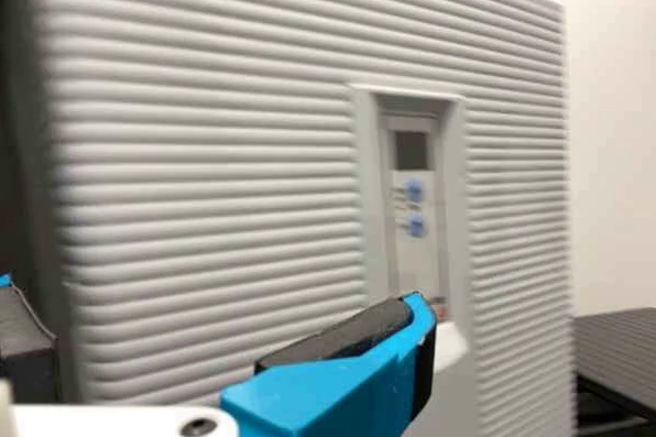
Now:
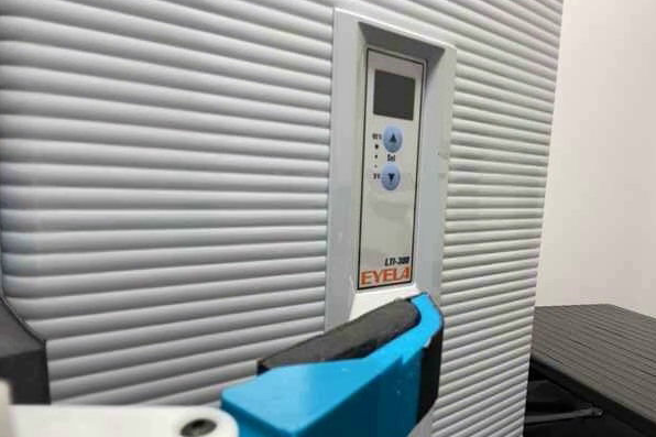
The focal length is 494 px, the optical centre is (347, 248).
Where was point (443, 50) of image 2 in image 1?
[451, 102]
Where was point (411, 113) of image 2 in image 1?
[428, 162]
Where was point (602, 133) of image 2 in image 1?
[627, 138]
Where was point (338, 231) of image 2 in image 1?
[369, 278]
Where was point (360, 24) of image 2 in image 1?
[372, 94]
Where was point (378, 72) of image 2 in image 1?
[394, 132]
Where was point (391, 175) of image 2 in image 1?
[414, 221]
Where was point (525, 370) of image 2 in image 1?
[565, 387]
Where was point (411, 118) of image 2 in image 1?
[429, 166]
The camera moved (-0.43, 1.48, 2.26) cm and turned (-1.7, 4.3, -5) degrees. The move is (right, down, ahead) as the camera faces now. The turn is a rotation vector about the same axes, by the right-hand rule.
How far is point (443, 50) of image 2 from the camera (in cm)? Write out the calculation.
Same point in image 1: (451, 102)
Lens distortion: small
With the camera's turn undone = (451, 102) rotated by (1.7, -4.3, 5) degrees = (426, 96)
Shift in y = 96 - 50 = 46 px
Pixels from centre = 96 - 248 = -152 px
Depth = (focal length · move down - pixels from centre · move ahead) / shift = (494 · 1.48 - (-152) · 2.26) / 46 = (731.12 - (-343.52)) / 46 = 1074.64 / 46 = 23.4 cm
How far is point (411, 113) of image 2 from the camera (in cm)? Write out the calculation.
Same point in image 1: (428, 162)
Lens distortion: small
With the camera's turn undone = (428, 162) rotated by (1.7, -4.3, 5) degrees = (398, 154)
Shift in y = 154 - 113 = 41 px
Pixels from centre = 154 - 248 = -94 px
Depth = (focal length · move down - pixels from centre · move ahead) / shift = (494 · 1.48 - (-94) · 2.26) / 41 = (731.12 - (-212.44)) / 41 = 943.56 / 41 = 23.0 cm
